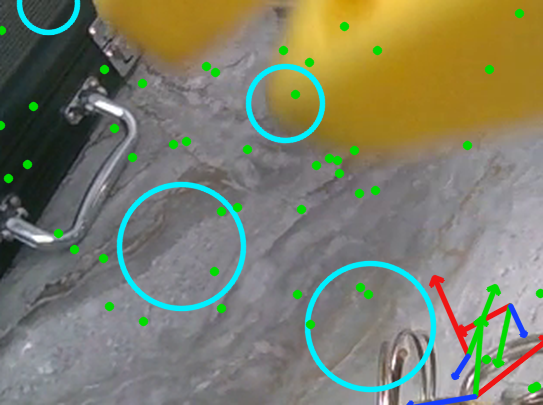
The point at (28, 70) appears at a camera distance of 41.8 centimetres.
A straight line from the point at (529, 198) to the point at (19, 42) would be 31.7 centimetres long.
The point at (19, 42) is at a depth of 43.8 centimetres.
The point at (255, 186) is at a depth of 37.8 centimetres.
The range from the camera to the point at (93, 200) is 40.8 centimetres.
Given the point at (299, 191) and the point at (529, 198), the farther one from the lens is the point at (299, 191).
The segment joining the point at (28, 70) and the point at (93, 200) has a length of 8.5 centimetres.
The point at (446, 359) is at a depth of 27.1 centimetres.
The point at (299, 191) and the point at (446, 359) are 12.9 centimetres apart.
